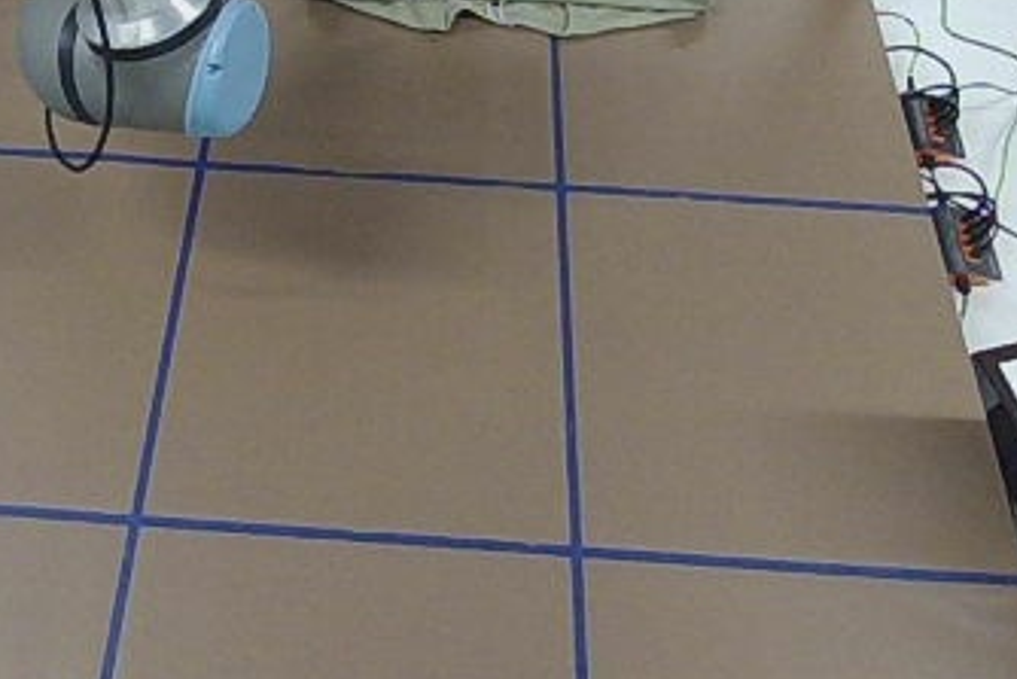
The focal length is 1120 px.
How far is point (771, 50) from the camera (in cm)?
135.9
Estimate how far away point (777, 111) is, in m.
1.305
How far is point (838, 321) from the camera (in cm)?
114.7
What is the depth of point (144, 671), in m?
0.948
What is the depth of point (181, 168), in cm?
125.3
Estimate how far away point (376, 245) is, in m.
1.193
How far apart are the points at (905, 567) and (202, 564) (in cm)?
62.4
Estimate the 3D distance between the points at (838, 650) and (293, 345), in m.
0.555
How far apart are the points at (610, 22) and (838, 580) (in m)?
0.685
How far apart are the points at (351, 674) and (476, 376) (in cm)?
30.4
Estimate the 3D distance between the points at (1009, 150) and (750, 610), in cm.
75.7
